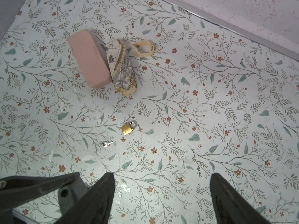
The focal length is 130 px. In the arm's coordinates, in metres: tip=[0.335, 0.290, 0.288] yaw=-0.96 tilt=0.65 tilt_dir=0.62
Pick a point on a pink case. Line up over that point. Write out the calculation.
Pink case: at (88, 58)
Spot straight below the gripper: (162, 146)
Offset right in the image ≈ -0.207 m
Offset up in the image ≈ 0.231 m
Image right, in the arm's axes = (cos(yaw), sin(yaw)) = (cos(-0.96), sin(-0.96)) = (0.574, -0.819)
Image up, in the arm's axes = (-sin(yaw), cos(yaw)) = (0.819, 0.574)
Move = offset right × image right + offset up × image up = -0.207 × (0.574, -0.819) + 0.231 × (0.819, 0.574) = (0.070, 0.302) m
Target = tip + move = (0.335, 0.290) + (0.070, 0.302) = (0.405, 0.592) m
Length of the move = √(0.070² + 0.302²) = 0.310 m
Already lined up (within 0.02 m)? 0.310 ≥ 0.02, so no
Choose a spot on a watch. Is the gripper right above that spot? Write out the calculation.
Watch: at (142, 48)
Spot straight below the gripper: (162, 146)
Offset right in the image ≈ -0.061 m
Offset up in the image ≈ 0.279 m
Image right, in the arm's axes = (cos(yaw), sin(yaw)) = (cos(-0.96), sin(-0.96)) = (0.574, -0.819)
Image up, in the arm's axes = (-sin(yaw), cos(yaw)) = (0.819, 0.574)
Move = offset right × image right + offset up × image up = -0.061 × (0.574, -0.819) + 0.279 × (0.819, 0.574) = (0.193, 0.210) m
Target = tip + move = (0.335, 0.290) + (0.193, 0.210) = (0.528, 0.500) m
Length of the move = √(0.193² + 0.210²) = 0.285 m
Lined up (within 0.02 m)? 0.285 ≥ 0.02, so no
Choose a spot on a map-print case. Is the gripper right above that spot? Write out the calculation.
Map-print case: at (120, 71)
Spot straight below the gripper: (162, 146)
Offset right in the image ≈ -0.113 m
Offset up in the image ≈ 0.190 m
Image right, in the arm's axes = (cos(yaw), sin(yaw)) = (cos(-0.96), sin(-0.96)) = (0.574, -0.819)
Image up, in the arm's axes = (-sin(yaw), cos(yaw)) = (0.819, 0.574)
Move = offset right × image right + offset up × image up = -0.113 × (0.574, -0.819) + 0.190 × (0.819, 0.574) = (0.091, 0.202) m
Target = tip + move = (0.335, 0.290) + (0.091, 0.202) = (0.426, 0.492) m
Length of the move = √(0.091² + 0.202²) = 0.222 m
Lined up (within 0.02 m)? 0.222 ≥ 0.02, so no
